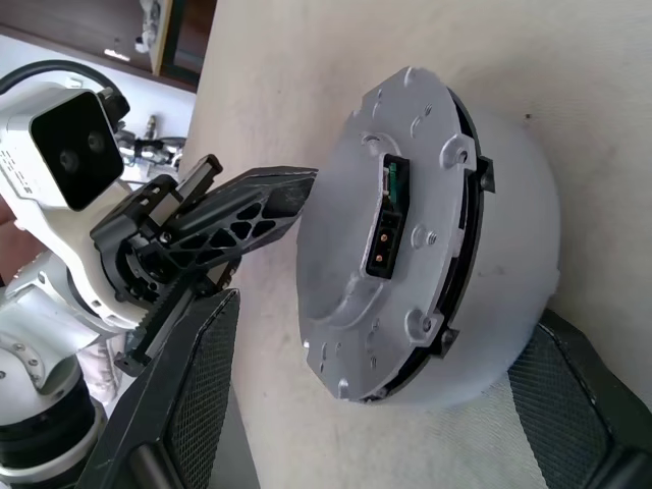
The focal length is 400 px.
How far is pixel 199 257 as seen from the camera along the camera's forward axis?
0.164 metres

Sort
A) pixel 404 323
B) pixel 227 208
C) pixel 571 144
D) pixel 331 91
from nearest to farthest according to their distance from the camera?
pixel 404 323 → pixel 571 144 → pixel 227 208 → pixel 331 91

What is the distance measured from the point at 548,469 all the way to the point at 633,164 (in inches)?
2.68

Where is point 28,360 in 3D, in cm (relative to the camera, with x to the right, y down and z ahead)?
(-15.6, 6.3, 21.2)

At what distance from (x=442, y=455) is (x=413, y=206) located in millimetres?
79

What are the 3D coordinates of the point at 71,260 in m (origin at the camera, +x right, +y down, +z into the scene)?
(-0.102, 0.008, 0.163)

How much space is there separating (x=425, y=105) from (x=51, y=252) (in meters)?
0.177

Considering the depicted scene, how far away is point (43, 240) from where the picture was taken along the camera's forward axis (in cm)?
16.0

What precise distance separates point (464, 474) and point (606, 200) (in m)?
0.079

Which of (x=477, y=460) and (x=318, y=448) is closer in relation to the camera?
(x=477, y=460)

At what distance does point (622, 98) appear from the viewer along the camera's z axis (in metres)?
0.094

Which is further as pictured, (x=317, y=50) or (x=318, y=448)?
(x=317, y=50)

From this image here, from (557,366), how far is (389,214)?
0.138 feet

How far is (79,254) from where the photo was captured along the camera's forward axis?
0.532 ft

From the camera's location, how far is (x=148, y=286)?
0.172 metres

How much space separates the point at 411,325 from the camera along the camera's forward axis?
2.92 inches

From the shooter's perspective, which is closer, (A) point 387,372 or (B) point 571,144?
(A) point 387,372

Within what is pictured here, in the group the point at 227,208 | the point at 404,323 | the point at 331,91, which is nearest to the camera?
the point at 404,323

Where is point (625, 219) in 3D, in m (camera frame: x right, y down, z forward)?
(0.068, -0.005, 0.090)

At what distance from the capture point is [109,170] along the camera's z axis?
0.547ft

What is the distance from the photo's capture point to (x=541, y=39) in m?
0.114

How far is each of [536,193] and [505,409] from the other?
0.055 metres

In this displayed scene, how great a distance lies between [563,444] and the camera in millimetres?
71
